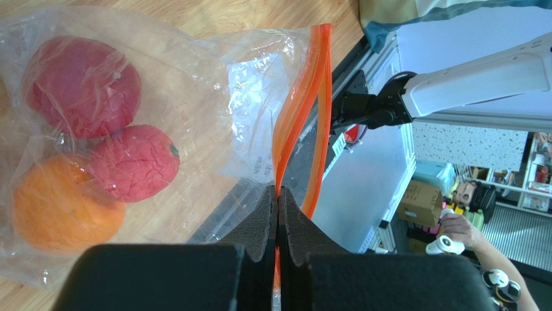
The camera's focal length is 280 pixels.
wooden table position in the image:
(214,16)
